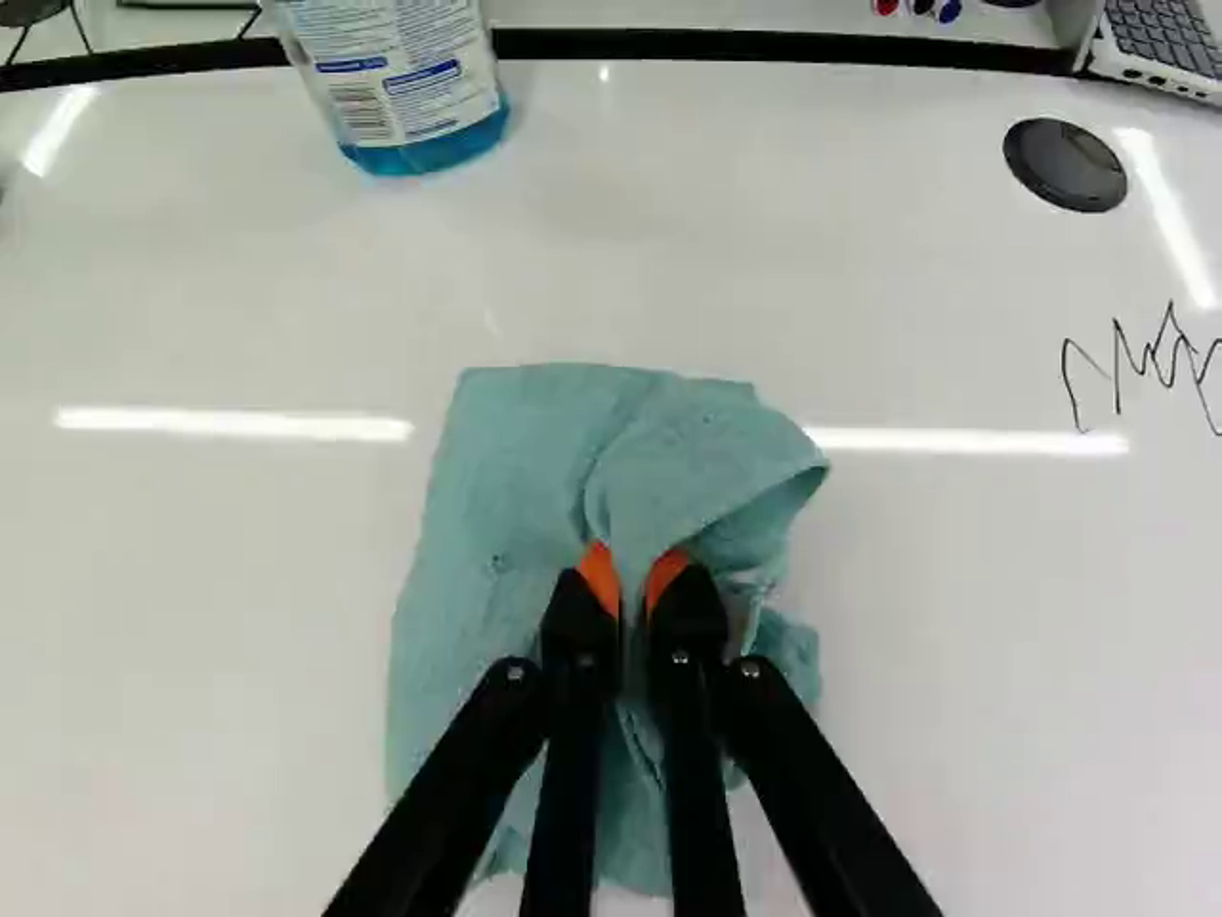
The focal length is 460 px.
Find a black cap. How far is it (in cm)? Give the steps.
Location: (1066, 169)
Opposite edges: (1005, 137), (1127, 193)
Apparent span = √((1127 − 1005)² + (193 − 137)²) = 134 px
Real span ≈ 9.2 cm
Distance = focal length × real span ÷ apparent span = 460 × 9.2 ÷ 134 = 31.6 cm
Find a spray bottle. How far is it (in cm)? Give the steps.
Location: (411, 77)
Opposite edges: (310, 88), (501, 88)
Apparent span = 501 − 310 = 191 px
Real span ≈ 10.5 cm
Distance = focal length × real span ÷ apparent span = 460 × 10.5 ÷ 191 = 25.3 cm
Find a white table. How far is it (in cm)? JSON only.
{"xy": [230, 610], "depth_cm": 21.2}
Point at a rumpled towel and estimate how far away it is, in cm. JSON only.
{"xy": [485, 554], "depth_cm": 17.9}
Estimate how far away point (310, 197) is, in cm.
28.9
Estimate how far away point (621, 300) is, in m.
0.27
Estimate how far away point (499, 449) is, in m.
0.20
